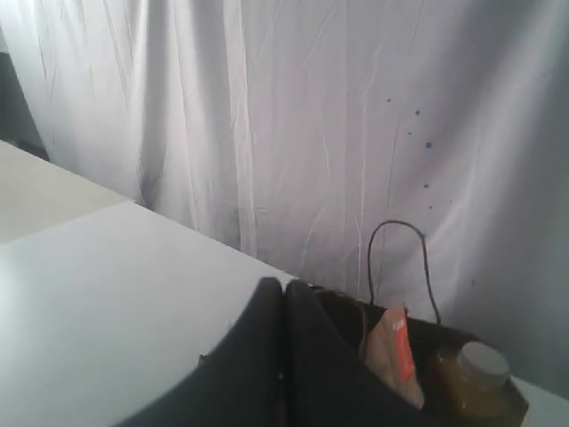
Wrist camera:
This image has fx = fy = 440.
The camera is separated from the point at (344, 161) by 35.0 in.
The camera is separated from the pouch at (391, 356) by 15.0 in.
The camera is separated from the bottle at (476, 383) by 14.3 in.
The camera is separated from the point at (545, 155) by 25.5 in.
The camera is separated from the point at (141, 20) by 44.2 in.
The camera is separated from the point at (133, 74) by 48.2 in.
